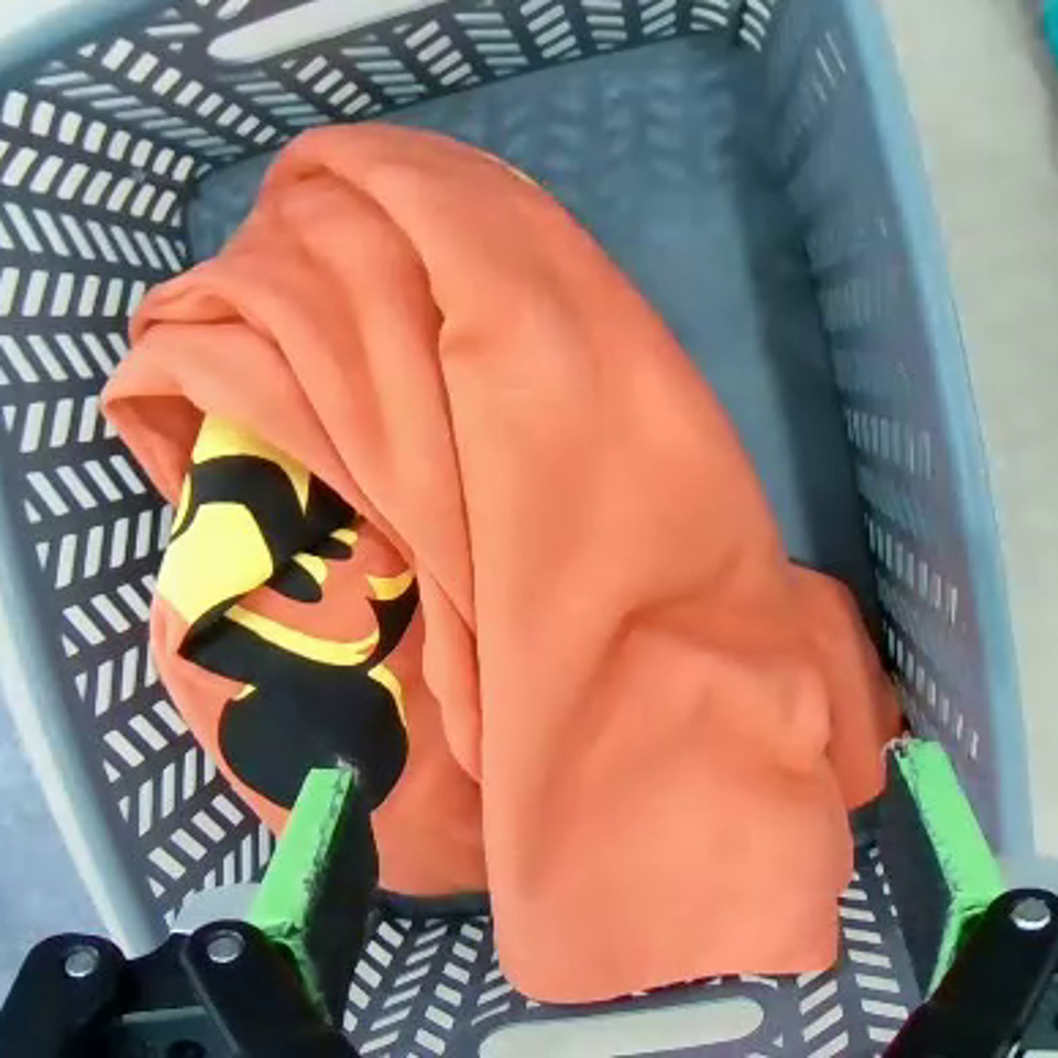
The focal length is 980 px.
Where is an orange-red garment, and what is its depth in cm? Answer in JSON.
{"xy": [535, 571], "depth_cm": 22.5}
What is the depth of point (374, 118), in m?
0.309
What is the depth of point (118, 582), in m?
0.249
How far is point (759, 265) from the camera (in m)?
0.304
